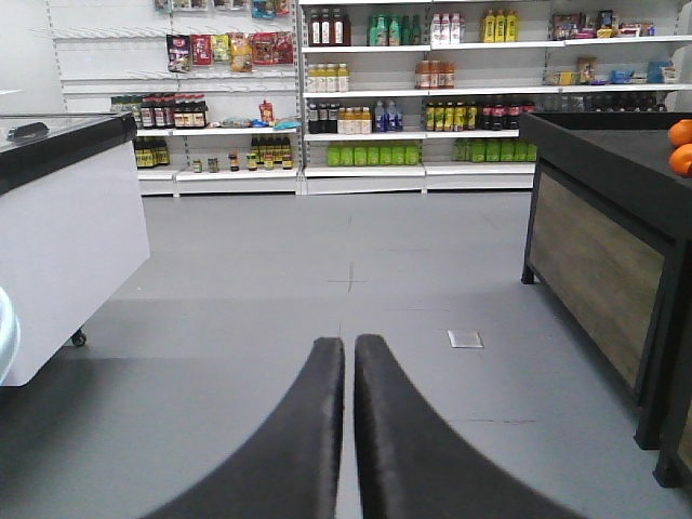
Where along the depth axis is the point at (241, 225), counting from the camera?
129.1 inches.
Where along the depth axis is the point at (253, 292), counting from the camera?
93.7 inches.
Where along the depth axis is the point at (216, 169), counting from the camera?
155.6 inches.
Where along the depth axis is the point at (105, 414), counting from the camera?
63.5 inches.
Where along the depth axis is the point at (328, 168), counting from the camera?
157.0 inches.
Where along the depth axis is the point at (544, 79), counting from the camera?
154.0 inches.
